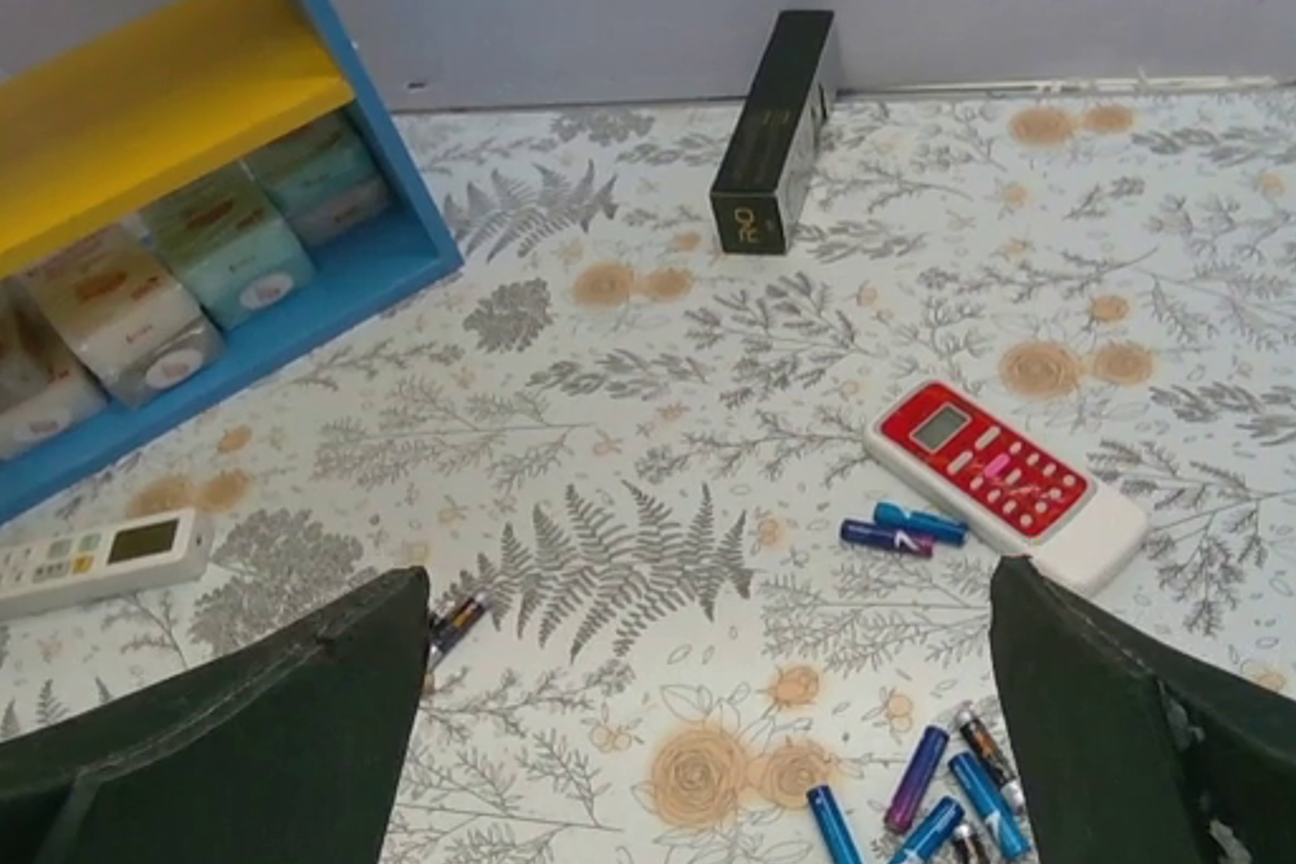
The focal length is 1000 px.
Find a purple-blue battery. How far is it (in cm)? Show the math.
Location: (928, 756)
Endpoints: (894, 829), (940, 727)
Size in the image = √((940 − 894)² + (829 − 727)²) = 112 px
True size ≈ 4.3 cm
Distance from the camera = focal length × true size ÷ size in the image = 1000 × 4.3 ÷ 112 = 38.4 cm
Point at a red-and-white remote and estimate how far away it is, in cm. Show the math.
Location: (1034, 504)
Endpoints: (885, 413), (1125, 563)
Size in the image = √((1125 − 885)² + (563 − 413)²) = 283 px
True size ≈ 13.0 cm
Distance from the camera = focal length × true size ÷ size in the image = 1000 × 13.0 ÷ 283 = 45.9 cm
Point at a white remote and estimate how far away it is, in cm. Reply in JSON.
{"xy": [157, 552], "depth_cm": 52.0}
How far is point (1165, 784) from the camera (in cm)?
9.1
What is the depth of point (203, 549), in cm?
53.3
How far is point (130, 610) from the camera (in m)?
0.524
